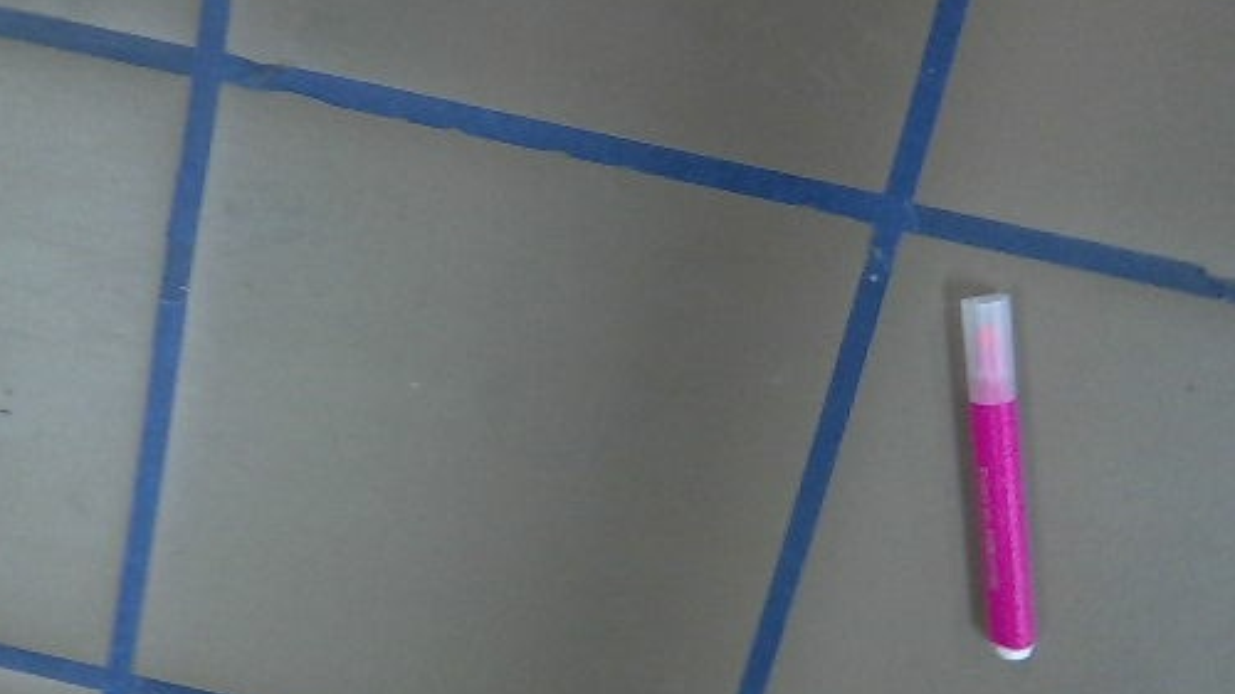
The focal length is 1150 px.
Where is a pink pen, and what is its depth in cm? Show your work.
Position in the image: (986, 314)
Edge pixels: (985, 297), (1014, 657)
Span in the image = √((1014 - 985)² + (657 - 297)²) = 361 px
Actual span ≈ 13.2 cm
Distance = focal length · actual span / span in the image = 1150 · 13.2 / 361 = 42.0 cm
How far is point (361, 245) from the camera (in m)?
0.40
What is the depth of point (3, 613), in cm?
44.3
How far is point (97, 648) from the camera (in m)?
0.44
